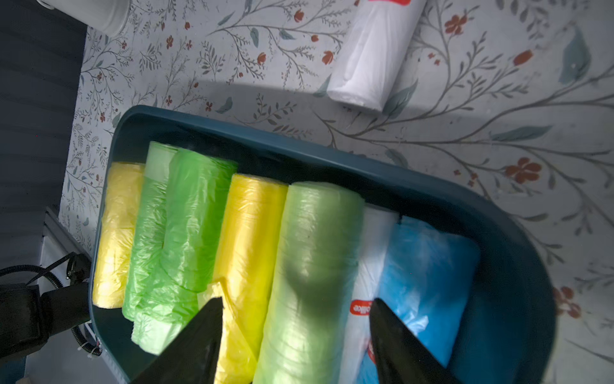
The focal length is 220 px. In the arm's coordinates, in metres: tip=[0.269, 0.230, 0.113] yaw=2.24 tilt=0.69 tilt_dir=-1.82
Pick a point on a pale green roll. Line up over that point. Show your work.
Pale green roll: at (316, 249)
Going straight down, the gripper lands at: (313, 297)
Offset right in the image ≈ 0.001 m
Offset up in the image ≈ 0.022 m
Image right, in the arm's axes = (cos(yaw), sin(yaw)) = (cos(2.24), sin(2.24)) = (-0.620, 0.784)
Image up, in the arm's axes = (-sin(yaw), cos(yaw)) = (-0.784, -0.620)
Move = offset right · image right + offset up · image up = 0.001 · (-0.620, 0.784) + 0.022 · (-0.784, -0.620) = (-0.018, -0.013) m
Target = tip + move = (0.269, 0.230) + (-0.018, -0.013) = (0.251, 0.217) m
Distance to move = √((-0.018)² + (-0.013)²) = 0.022 m
Lined up before the move (within 0.02 m)? 0.022 ≥ 0.02, so no
